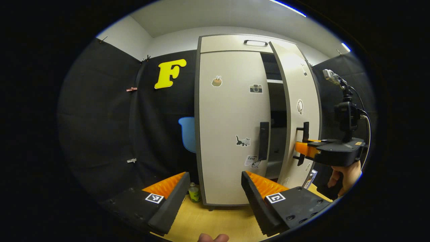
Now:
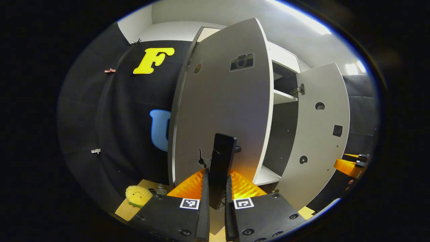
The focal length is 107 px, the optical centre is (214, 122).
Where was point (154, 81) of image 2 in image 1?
[176, 92]
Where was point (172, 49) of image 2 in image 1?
[183, 61]
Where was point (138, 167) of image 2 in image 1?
[172, 171]
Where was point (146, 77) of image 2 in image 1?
[167, 89]
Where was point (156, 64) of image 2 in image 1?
[174, 76]
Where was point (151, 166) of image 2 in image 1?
[185, 169]
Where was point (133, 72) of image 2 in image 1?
[155, 87]
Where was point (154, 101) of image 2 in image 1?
[180, 110]
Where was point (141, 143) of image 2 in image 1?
[174, 148]
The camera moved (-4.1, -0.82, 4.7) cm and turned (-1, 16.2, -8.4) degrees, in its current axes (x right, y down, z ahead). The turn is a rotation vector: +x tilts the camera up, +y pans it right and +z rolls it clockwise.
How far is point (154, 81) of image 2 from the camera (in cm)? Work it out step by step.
In image 1: (176, 92)
Lens distortion: too large to triangulate
Depth ≈ 62.3 cm
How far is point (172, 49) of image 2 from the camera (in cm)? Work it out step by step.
In image 1: (183, 61)
Lens distortion: too large to triangulate
Depth ≈ 63.4 cm
